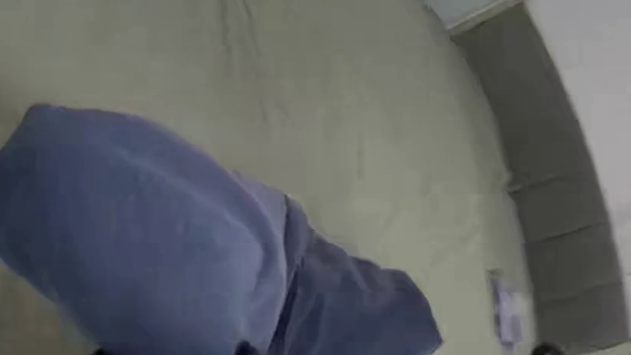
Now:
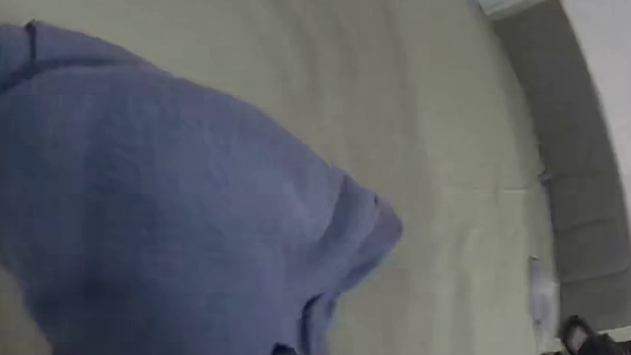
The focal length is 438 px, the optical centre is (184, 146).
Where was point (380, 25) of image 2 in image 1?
out of view
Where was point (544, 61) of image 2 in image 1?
[510, 70]
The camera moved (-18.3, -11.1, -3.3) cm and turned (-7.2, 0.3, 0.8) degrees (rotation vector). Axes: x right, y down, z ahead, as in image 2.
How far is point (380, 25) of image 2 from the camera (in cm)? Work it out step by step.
Match in image 1: out of view, so can't triangulate
Depth ≈ 42.2 cm
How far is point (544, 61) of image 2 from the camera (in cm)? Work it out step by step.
Match in image 1: (510, 70)
Lens distortion: too large to triangulate
Depth ≈ 114.0 cm
